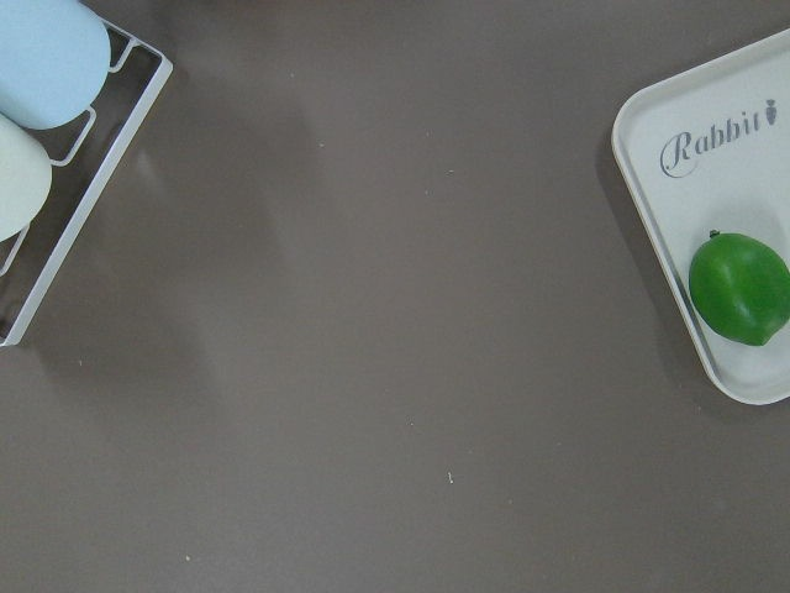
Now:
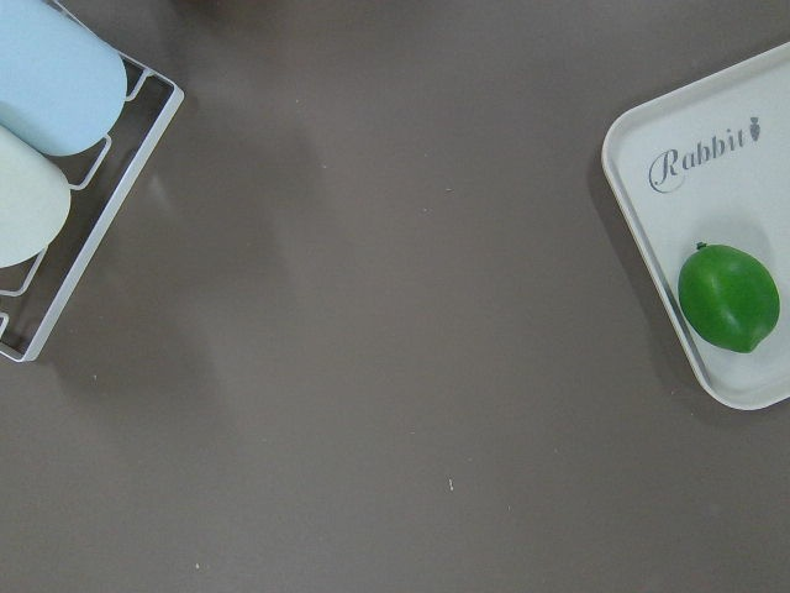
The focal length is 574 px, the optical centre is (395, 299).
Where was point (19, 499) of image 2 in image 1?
[0, 489]
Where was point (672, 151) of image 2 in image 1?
[684, 134]
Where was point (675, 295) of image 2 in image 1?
[686, 286]
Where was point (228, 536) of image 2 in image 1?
[219, 529]
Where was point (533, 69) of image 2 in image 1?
[542, 46]
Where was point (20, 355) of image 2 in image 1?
[2, 339]
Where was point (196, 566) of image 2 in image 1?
[185, 559]
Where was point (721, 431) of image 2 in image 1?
[728, 426]
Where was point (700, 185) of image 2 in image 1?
[713, 171]
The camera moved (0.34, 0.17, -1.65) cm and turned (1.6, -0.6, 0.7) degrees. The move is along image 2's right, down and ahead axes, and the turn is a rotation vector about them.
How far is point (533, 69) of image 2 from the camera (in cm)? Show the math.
In image 1: (542, 46)
Lens distortion: small
Corrected for the turn = (542, 46) rotated by (-1.6, 0.6, -0.7) degrees = (544, 62)
Parallax in x = 544 - 533 = 11 px
Pixels from centre = 544 - 395 = 149 px
Depth = (focal length · move right - pixels from centre · move ahead) / parallax = (574 · 0.34 - 149 · (-1.65)) / 11 = (195.16 - (-245.85)) / 11 = 441.01 / 11 = 40.1 cm
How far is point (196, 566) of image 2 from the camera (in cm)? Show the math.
In image 1: (185, 559)
Lens distortion: small
Corrected for the turn = (185, 559) rotated by (-1.6, 0.6, -0.7) degrees = (192, 580)
Parallax in y = 580 - 566 = 14 px
Pixels from centre = 580 - 299 = 281 px
Depth = (focal length · move down - pixels from centre · move ahead) / parallax = (574 · 0.17 - 281 · (-1.65)) / 14 = (97.58 - (-463.65)) / 14 = 561.23 / 14 = 40.1 cm
